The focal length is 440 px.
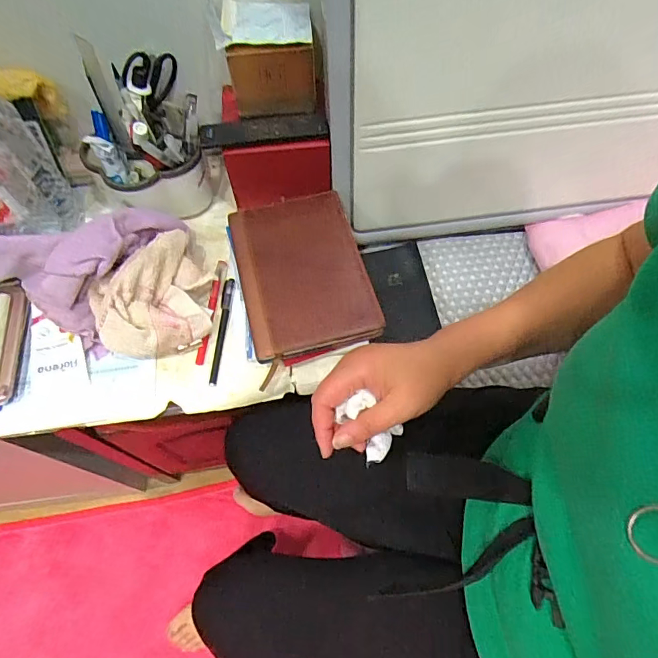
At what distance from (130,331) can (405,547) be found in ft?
1.230

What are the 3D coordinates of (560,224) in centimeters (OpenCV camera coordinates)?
(35.7, -16.1, 68.0)

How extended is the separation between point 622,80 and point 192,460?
886 millimetres

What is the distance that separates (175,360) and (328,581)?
30.2 centimetres

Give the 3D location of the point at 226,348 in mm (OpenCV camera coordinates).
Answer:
(-122, 23, 525)

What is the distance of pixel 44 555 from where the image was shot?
0.952 meters

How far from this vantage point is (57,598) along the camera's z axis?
916 millimetres

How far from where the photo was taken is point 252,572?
51.2cm

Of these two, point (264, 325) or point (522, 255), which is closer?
point (264, 325)

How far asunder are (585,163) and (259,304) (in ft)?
1.635

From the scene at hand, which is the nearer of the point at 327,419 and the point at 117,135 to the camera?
the point at 327,419

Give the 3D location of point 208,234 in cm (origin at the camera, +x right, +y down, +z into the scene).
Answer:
(-16.7, -13.1, 60.7)

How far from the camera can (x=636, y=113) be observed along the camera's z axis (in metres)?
0.570

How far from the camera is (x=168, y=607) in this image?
91.5 centimetres

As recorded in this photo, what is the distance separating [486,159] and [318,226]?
24.8 cm

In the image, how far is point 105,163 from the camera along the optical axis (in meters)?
0.528

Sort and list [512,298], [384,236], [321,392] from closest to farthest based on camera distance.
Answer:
[321,392] < [512,298] < [384,236]

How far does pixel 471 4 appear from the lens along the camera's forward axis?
16.36 inches

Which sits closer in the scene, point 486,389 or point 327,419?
point 327,419

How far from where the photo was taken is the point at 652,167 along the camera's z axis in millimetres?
635

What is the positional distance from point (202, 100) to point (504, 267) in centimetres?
50.1

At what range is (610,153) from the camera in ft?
2.004

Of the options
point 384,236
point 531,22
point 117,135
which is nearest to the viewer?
point 531,22
